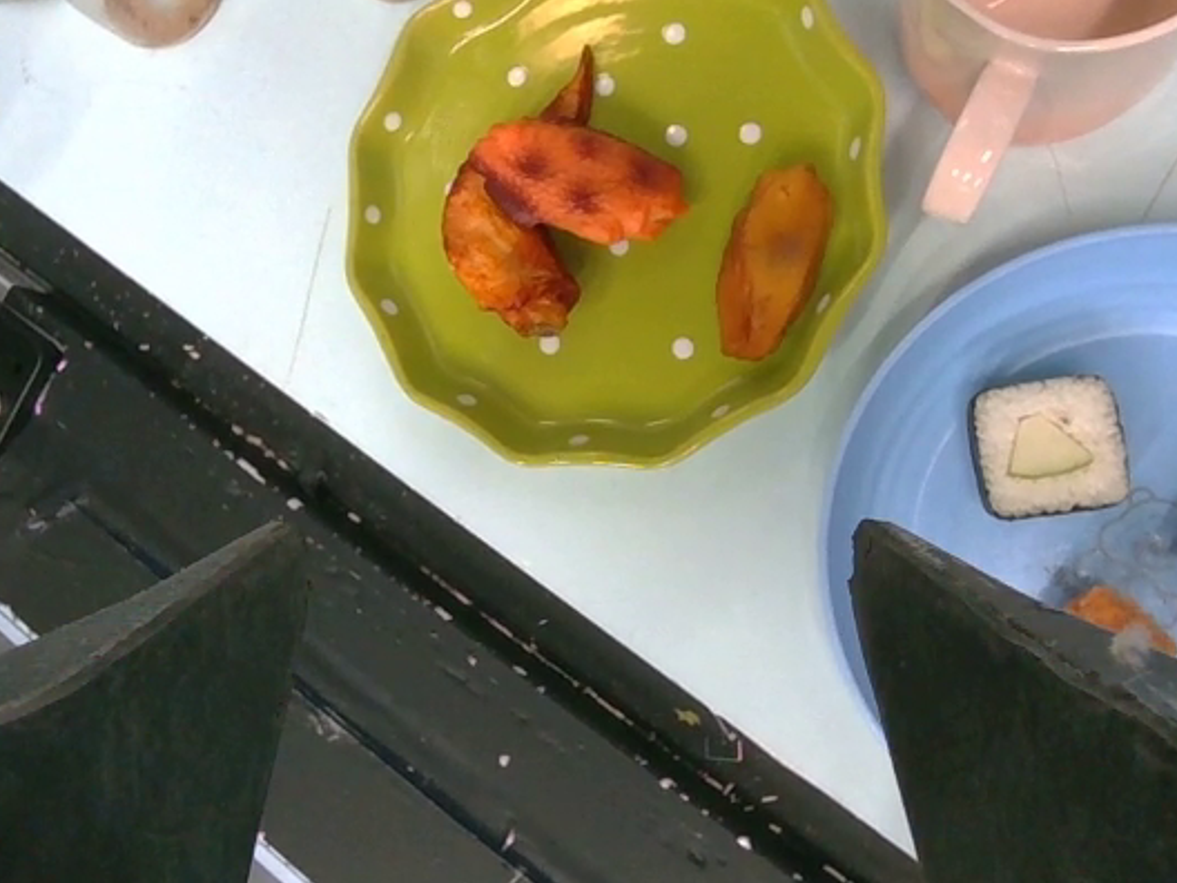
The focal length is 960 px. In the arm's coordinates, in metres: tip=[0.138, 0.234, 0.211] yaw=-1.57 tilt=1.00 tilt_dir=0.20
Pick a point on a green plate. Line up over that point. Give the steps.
Green plate: pixel (741, 88)
Spot straight below the gripper: (750, 528)
Error right in the picture ≈ 0.002 m
Error up in the picture ≈ 0.154 m
Picture right, in the arm's axes = (cos(yaw), sin(yaw)) = (cos(-1.57), sin(-1.57)) = (0.001, -1.000)
Picture up, in the arm's axes = (-sin(yaw), cos(yaw)) = (1.000, 0.001)
Move = error right × picture right + error up × picture up = 0.002 × (0.001, -1.000) + 0.154 × (1.000, 0.001) = (0.154, -0.002) m
Goal = tip + move = (0.138, 0.234) + (0.154, -0.002) = (0.292, 0.232) m
Length of the move = √(0.154² + (-0.002)²) = 0.154 m
Already lined up (within 0.02 m)? 0.154 ≥ 0.02, so no
